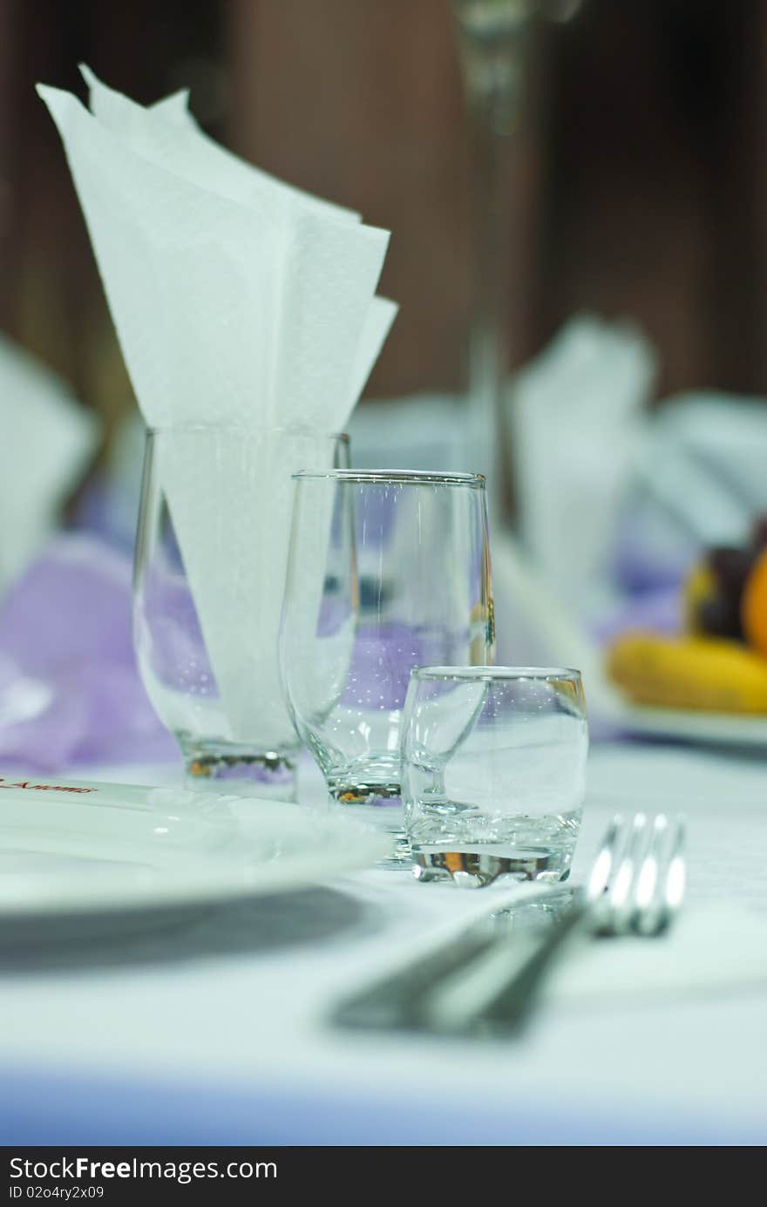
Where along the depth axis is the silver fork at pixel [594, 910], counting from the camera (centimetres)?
61.5
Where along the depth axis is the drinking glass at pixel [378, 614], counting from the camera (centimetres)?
74.4
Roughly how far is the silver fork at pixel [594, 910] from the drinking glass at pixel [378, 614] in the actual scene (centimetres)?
16.0
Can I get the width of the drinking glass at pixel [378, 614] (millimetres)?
64
